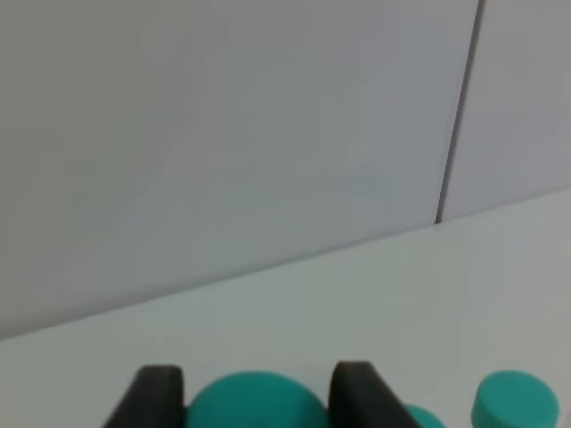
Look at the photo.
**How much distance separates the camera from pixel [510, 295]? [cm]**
I'd say 42.7 centimeters.

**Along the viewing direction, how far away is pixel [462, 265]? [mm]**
Pixel [462, 265] sits about 447 millimeters away.

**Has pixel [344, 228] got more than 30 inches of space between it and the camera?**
no

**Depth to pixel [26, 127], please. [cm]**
It's roughly 32.7 centimeters from the lens.

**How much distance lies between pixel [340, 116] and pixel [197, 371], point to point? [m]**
Approximately 0.143 meters.

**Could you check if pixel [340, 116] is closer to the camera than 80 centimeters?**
yes

